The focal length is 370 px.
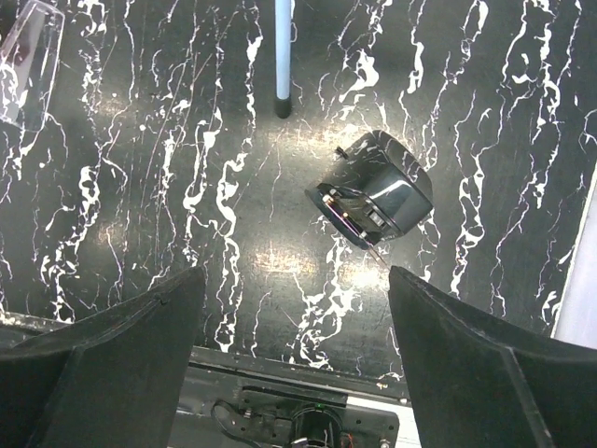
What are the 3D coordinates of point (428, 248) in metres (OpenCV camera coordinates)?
(0.148, 0.024, 0.417)

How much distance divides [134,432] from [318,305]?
357 mm

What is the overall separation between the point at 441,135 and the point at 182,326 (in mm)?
363

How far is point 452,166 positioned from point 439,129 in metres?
0.043

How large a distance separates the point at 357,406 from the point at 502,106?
0.385 meters

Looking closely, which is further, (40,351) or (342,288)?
(342,288)

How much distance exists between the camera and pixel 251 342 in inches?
17.73

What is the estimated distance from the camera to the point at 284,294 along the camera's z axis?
438mm

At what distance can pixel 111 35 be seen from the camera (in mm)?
409

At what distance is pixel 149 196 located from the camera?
1.421 feet

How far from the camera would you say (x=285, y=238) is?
16.84 inches

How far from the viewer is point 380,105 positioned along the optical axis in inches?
15.68

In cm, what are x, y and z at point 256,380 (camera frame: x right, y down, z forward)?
(-5.3, 19.1, 45.8)

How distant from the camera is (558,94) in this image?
1.255 ft

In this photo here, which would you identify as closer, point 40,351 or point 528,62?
point 40,351

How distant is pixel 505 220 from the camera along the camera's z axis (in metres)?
0.405

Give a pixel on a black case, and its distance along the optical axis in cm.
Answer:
[375, 198], 25.7 cm

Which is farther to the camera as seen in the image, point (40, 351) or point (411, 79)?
point (411, 79)
